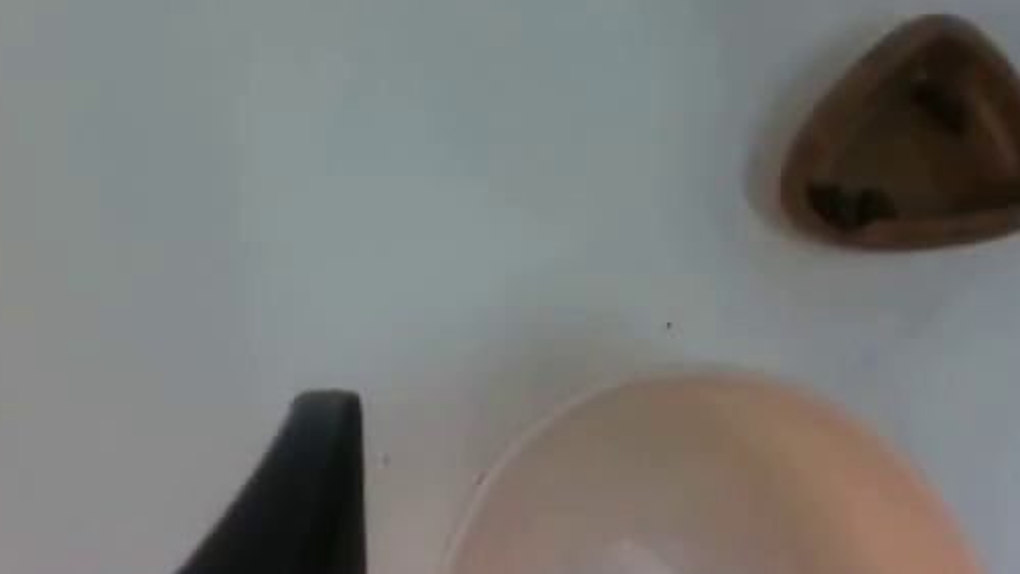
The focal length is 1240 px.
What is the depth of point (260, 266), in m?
0.365
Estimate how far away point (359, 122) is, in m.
0.385
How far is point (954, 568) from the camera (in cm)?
30.2
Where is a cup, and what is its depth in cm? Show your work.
Location: (917, 136)
Edges: (909, 21), (909, 250)
Size in pixels = 250 − 21 = 229 px
Actual size ≈ 7.4 cm
Depth = focal length × actual size ÷ size in pixels = 1240 × 7.4 ÷ 229 = 40.1 cm
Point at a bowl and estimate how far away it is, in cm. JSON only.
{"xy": [718, 485], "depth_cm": 34.0}
